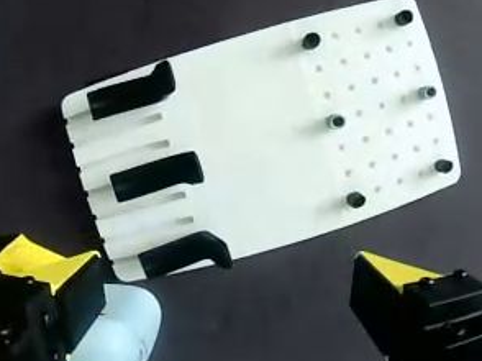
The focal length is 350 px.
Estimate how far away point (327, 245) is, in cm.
25.8
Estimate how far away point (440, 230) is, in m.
0.256
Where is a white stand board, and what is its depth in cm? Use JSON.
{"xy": [253, 100], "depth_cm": 24.8}
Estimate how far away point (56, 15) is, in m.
0.257
